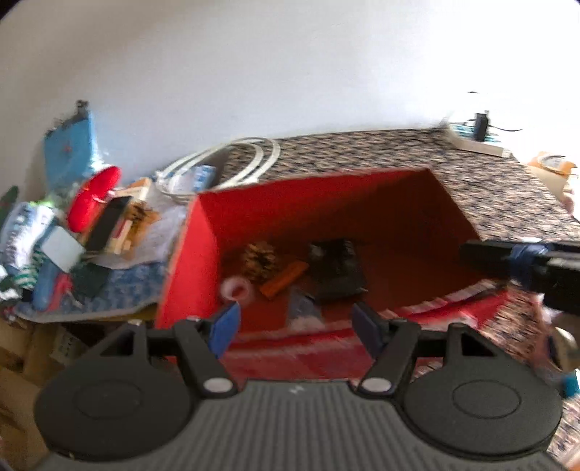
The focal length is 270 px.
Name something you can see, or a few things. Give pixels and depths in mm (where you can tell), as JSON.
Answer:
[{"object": "pine cone", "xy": [259, 255], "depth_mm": 346}, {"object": "tape roll", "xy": [236, 288], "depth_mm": 348}, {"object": "phone", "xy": [109, 223], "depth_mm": 466}, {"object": "coiled white cable", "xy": [225, 167]}, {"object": "orange stick", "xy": [285, 279], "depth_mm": 345}, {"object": "blue packet", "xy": [69, 156]}]

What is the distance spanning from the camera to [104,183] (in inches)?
20.21

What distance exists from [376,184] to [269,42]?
45.2 cm

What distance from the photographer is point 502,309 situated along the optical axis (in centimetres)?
28.3

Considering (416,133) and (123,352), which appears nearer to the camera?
(123,352)

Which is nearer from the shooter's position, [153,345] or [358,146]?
[153,345]

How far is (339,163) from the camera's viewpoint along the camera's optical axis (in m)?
0.555

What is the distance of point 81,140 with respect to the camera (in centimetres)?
51.7

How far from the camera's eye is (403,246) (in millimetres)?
371

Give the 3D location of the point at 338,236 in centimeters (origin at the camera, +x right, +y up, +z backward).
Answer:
(5.4, 0.6, -37.2)

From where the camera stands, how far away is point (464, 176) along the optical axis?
0.483 meters

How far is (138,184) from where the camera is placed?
59.7 cm

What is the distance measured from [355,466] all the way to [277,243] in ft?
1.114

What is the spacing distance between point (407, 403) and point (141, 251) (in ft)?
1.645

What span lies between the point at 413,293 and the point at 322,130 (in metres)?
0.501

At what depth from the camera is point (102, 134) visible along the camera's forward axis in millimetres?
579

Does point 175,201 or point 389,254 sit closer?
point 389,254

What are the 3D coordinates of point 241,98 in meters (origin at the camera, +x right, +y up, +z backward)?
(-0.141, 0.348, -0.588)
